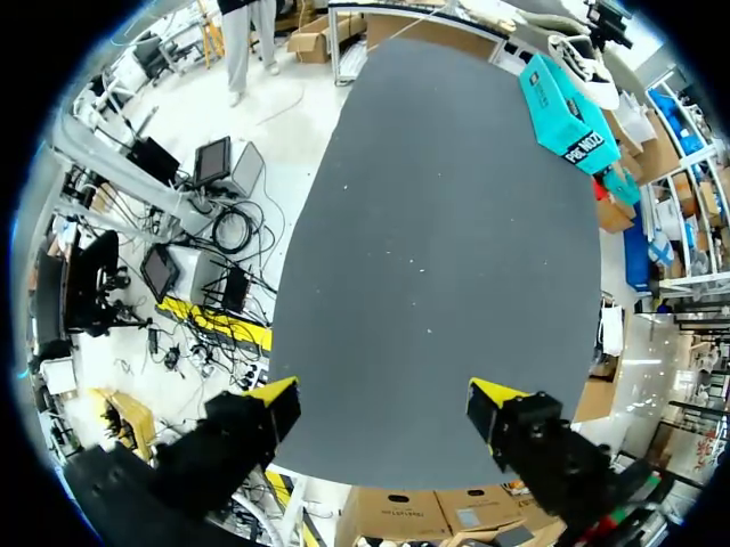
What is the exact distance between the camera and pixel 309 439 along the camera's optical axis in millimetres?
345

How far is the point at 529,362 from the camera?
38.1 cm

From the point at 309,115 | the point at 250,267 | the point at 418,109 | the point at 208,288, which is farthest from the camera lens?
the point at 309,115

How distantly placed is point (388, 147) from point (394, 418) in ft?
1.580

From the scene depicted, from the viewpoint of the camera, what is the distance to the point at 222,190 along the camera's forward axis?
90.9 cm

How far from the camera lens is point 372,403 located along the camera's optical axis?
14.06 inches

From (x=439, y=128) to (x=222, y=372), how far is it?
141.2 cm

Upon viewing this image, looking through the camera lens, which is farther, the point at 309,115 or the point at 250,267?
the point at 309,115

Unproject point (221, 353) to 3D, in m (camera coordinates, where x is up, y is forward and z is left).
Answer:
(-0.339, 1.056, 0.859)

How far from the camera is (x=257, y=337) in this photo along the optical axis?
3.351 ft

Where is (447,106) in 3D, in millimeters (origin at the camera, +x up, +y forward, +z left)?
(421, 410, -153)

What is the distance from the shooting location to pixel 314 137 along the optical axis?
1151mm

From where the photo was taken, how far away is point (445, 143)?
39.9 centimetres

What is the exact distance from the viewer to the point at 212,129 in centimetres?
113.6

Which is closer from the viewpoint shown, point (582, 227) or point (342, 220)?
point (342, 220)

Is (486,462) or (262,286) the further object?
(262,286)

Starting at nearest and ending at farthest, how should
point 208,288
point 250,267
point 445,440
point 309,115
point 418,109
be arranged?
1. point 445,440
2. point 418,109
3. point 208,288
4. point 250,267
5. point 309,115

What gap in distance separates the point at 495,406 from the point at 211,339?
138.0 centimetres

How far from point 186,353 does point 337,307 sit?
130.7 cm

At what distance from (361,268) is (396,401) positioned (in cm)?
22.3

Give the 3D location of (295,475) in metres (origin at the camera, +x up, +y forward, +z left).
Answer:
(-1.040, 0.987, 0.477)

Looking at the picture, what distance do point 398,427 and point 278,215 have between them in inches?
40.45

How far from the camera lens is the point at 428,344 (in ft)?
1.213
